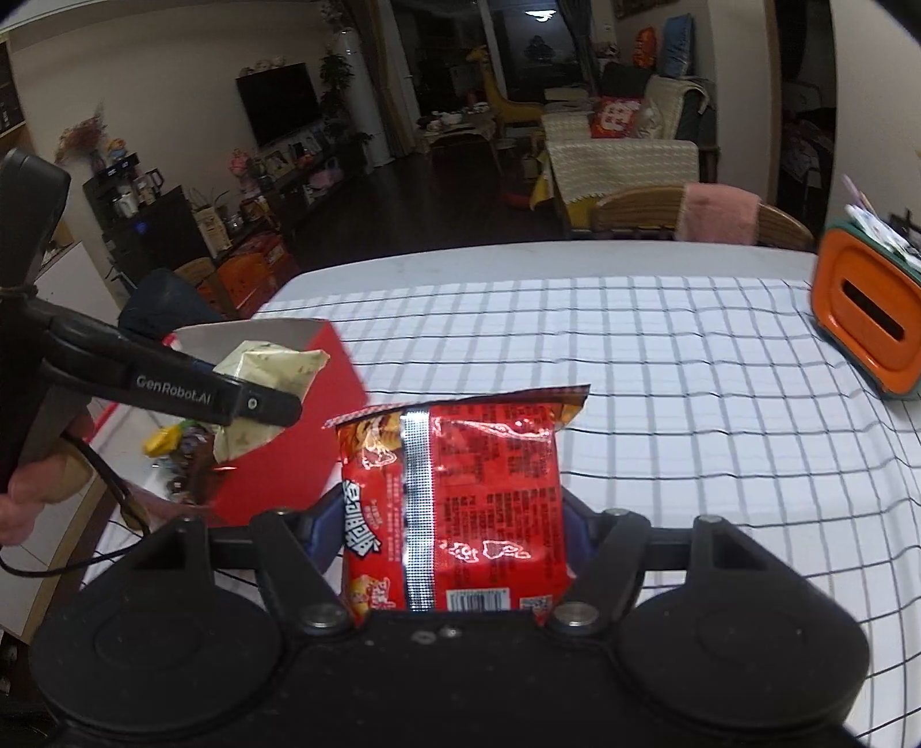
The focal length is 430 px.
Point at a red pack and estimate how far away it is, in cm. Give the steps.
Location: (452, 489)
Opposite edges: (345, 511), (561, 500)
Size in the image = √((561 − 345)² + (511 − 500)²) = 216 px
Physical size ≈ 6.1 cm
Depth = focal length × physical size ÷ size in the image = 430 × 6.1 ÷ 216 = 12.1 cm
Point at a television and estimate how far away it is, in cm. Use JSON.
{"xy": [280, 99], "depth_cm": 294.0}
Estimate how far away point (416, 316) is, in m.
0.553
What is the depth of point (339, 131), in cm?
376.9
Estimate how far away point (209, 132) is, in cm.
231.6
